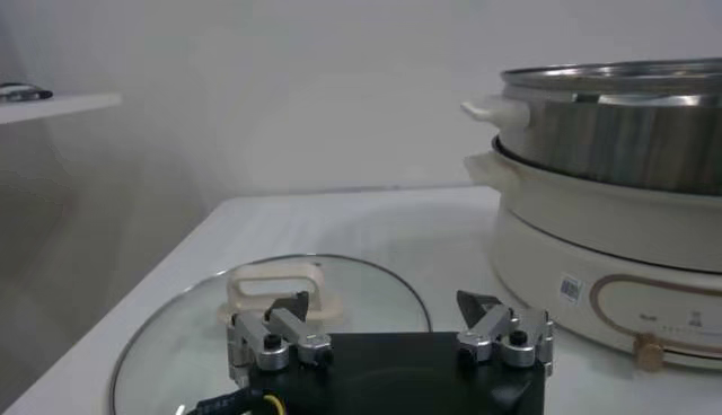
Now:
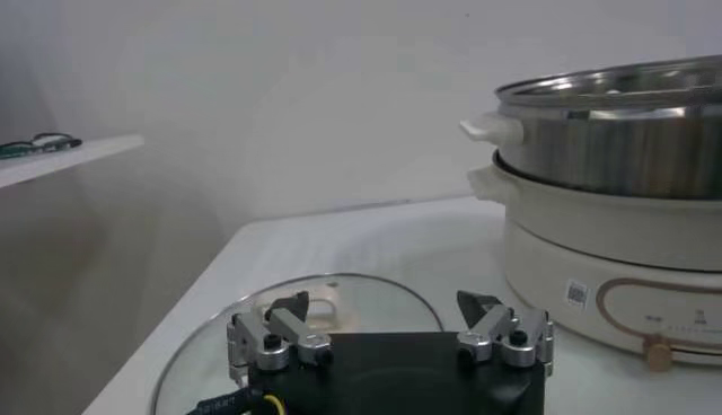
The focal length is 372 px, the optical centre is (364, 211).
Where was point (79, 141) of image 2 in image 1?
[49, 93]
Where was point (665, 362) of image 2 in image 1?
[656, 363]
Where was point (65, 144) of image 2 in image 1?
[34, 95]
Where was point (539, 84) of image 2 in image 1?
[546, 73]
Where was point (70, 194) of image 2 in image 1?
[40, 153]
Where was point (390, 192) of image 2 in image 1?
[380, 176]
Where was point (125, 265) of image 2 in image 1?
[97, 233]
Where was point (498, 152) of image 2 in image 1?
[498, 138]
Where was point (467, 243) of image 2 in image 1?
[456, 232]
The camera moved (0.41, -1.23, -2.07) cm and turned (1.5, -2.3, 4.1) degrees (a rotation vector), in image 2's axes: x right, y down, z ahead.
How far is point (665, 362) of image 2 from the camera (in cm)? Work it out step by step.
In image 1: (656, 363)
Lens distortion: small
With the camera's turn undone = (656, 363) rotated by (-1.5, 2.3, -4.1) degrees = (695, 357)
Shift in x = 695 - 665 = 30 px
Pixels from centre = 695 - 364 = 331 px
Depth = (focal length * move right - pixels from centre * move ahead) / shift = (372 * 0.41 - 331 * (-2.07)) / 30 = (152.52 - (-685.17)) / 30 = 837.69 / 30 = 27.9 cm
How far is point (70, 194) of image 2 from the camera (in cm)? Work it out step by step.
In image 1: (40, 153)
Lens distortion: small
With the camera's turn undone = (40, 153) rotated by (-1.5, 2.3, -4.1) degrees = (63, 187)
Shift in x = 63 - 70 = -7 px, too small to triangulate
Depth ≈ 74.8 cm
